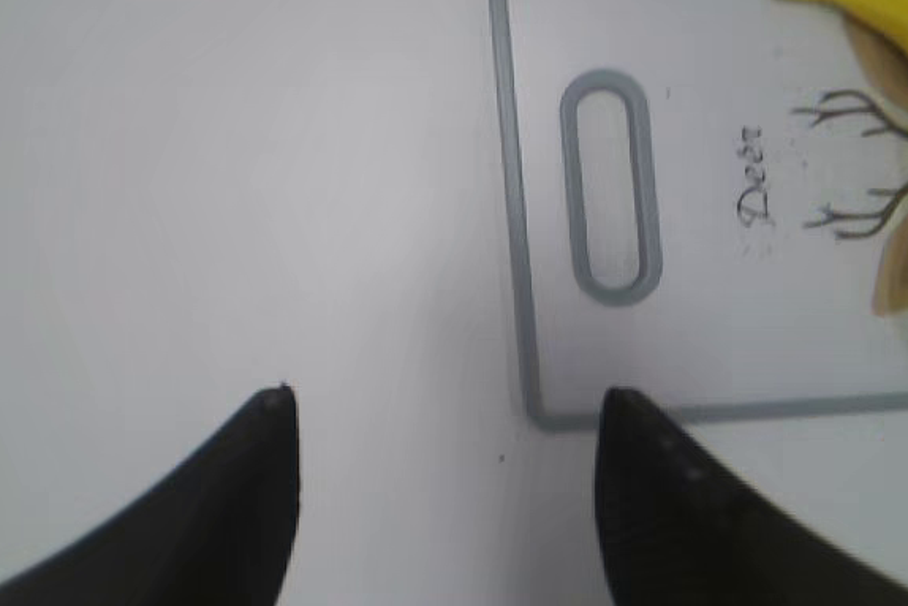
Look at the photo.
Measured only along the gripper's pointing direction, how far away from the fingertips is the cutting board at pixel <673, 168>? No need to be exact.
about 24 cm
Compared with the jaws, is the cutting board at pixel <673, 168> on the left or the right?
right
